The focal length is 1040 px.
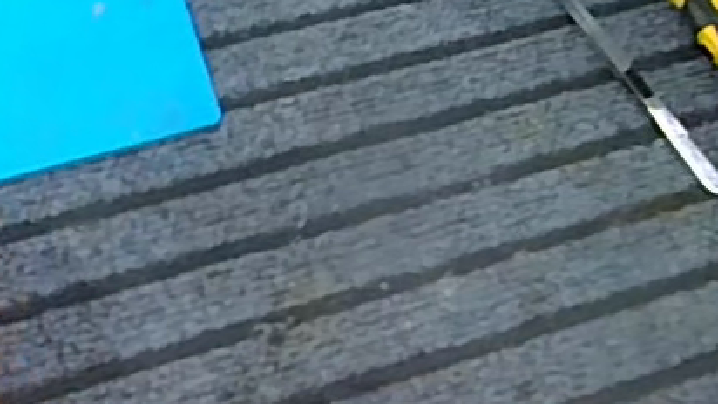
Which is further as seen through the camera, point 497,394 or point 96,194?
point 96,194

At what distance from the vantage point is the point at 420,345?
410mm

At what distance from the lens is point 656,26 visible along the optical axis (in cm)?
48.9

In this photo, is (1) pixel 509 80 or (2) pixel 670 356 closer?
(2) pixel 670 356

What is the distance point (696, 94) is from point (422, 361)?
182mm

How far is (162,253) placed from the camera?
430mm

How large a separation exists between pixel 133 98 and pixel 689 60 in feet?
0.835

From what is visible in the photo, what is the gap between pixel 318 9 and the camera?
494 mm

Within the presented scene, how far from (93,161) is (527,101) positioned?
0.192 metres

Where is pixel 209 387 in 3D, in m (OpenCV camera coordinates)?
(-0.056, 0.070, 0.403)

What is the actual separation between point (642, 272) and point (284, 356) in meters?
0.149

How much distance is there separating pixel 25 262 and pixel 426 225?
16.2 centimetres

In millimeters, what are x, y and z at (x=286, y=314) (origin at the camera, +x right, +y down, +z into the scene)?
(-29, 45, 418)

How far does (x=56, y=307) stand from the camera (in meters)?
0.418

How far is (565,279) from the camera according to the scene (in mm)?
424

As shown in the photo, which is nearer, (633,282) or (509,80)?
(633,282)

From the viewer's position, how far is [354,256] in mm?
428

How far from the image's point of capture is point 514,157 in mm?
452

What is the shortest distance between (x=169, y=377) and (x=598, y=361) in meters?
0.166

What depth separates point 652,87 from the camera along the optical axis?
0.468 meters

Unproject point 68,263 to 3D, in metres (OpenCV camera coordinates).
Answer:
(-0.116, 0.025, 0.428)
